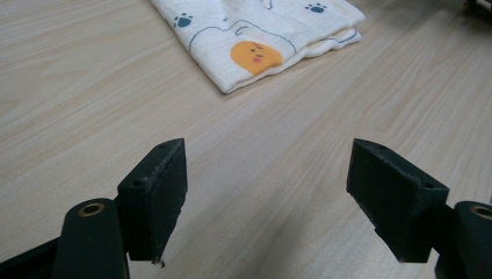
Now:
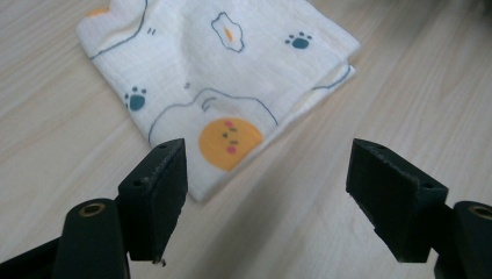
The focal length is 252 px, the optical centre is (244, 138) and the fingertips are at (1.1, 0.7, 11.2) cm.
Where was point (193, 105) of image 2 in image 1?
[228, 31]
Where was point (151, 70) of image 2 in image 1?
[198, 7]
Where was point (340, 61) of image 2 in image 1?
[349, 23]
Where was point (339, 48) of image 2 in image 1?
[348, 15]
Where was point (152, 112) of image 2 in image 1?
[196, 28]
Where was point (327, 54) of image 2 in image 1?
[339, 17]
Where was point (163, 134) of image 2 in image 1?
[202, 41]
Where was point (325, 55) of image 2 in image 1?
[337, 17]
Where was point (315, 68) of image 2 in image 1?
[328, 24]
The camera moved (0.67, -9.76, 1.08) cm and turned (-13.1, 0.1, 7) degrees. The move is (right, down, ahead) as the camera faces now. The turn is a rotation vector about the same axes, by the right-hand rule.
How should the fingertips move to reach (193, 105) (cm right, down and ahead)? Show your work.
Same point in image 1: (228, 31)
Lens distortion: small
Corrected for the turn = (228, 31) rotated by (13.1, -0.1, -7) degrees = (207, -42)
Parallax in y = -42 - 105 = -147 px
Pixels from centre = -42 - 138 = -180 px
Depth = (focal length * move down - pixels from centre * move ahead) / parallax = (252 * (-9.76) - (-180) * 1.08) / (-147) = (-2459.52 - (-194.4)) / (-147) = -2265.12 / (-147) = 15.4 cm
Right of the camera = (x - centre x) * depth / focal length = (193 - 244) * 15.4 / 252 = -3.1 cm
Down from the camera = (y - centre y) * depth / focal length = (105 - 138) * 15.4 / 252 = -2.0 cm
From the fingertips = (right, down, depth) - fingertips = (-3.1, -2.0, 15.4) - (1.1, 0.7, 11.2) = (-4.2, -2.7, 4.2) cm
Between the fingers? no
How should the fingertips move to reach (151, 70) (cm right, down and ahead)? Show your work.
Same point in image 1: (198, 7)
Lens distortion: small
Corrected for the turn = (198, 7) rotated by (13.1, -0.1, -7) degrees = (168, -69)
Parallax in y = -69 - 70 = -139 px
Pixels from centre = -69 - 138 = -207 px
Depth = (focal length * move down - pixels from centre * move ahead) / parallax = (252 * (-9.76) - (-207) * 1.08) / (-139) = (-2459.52 - (-223.56)) / (-139) = -2235.96 / (-139) = 16.1 cm
Right of the camera = (x - centre x) * depth / focal length = (151 - 244) * 16.1 / 252 = -5.9 cm
Down from the camera = (y - centre y) * depth / focal length = (70 - 138) * 16.1 / 252 = -4.3 cm
From the fingertips = (right, down, depth) - fingertips = (-5.9, -4.3, 16.1) - (1.1, 0.7, 11.2) = (-7.0, -5.0, 4.9) cm
Between the fingers? no
